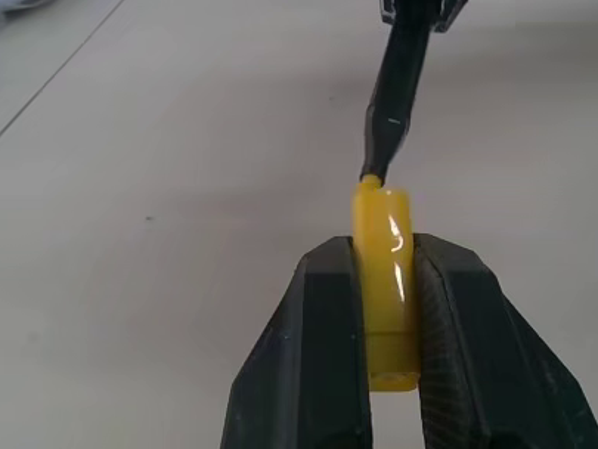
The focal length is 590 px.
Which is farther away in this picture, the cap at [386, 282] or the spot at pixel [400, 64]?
The spot at pixel [400, 64].
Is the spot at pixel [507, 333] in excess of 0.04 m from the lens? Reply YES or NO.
YES
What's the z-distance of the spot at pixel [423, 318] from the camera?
8.4 cm.
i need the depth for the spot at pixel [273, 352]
Approximately 7.1 cm.
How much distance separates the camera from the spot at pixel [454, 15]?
It's roughly 13.5 cm from the lens.
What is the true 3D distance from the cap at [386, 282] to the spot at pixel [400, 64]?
5.8 cm
